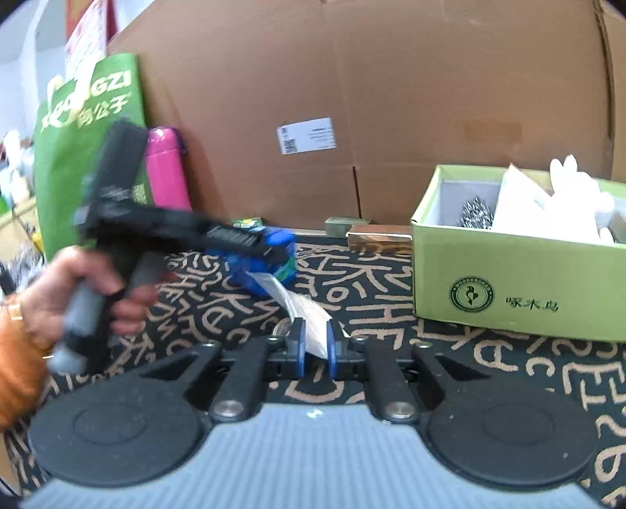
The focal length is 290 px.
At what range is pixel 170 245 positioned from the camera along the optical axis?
0.170m

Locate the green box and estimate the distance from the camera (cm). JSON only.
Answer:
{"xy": [509, 274], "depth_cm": 16.3}

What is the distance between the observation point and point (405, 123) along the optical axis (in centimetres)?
28.4

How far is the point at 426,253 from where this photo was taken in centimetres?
19.1

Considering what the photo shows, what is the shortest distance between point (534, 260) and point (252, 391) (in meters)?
0.178

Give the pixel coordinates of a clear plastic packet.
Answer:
(305, 309)

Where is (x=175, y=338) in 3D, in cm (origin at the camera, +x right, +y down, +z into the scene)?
(-12.8, 7.1, 23.6)

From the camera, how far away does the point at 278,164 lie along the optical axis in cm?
38.9

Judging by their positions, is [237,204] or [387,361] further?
[237,204]

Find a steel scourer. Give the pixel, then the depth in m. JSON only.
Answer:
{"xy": [475, 212], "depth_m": 0.256}

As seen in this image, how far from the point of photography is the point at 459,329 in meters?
0.200

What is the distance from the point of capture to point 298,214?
0.416 metres

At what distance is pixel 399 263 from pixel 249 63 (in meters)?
0.327

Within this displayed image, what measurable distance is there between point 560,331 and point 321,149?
324 mm

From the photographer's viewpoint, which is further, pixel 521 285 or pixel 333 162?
pixel 333 162

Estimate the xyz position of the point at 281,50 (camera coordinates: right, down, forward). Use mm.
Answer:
(-45, -266, 298)

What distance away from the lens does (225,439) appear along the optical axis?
50 millimetres

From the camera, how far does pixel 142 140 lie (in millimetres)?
169

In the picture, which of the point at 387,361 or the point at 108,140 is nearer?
the point at 387,361

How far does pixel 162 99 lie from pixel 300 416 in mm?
583
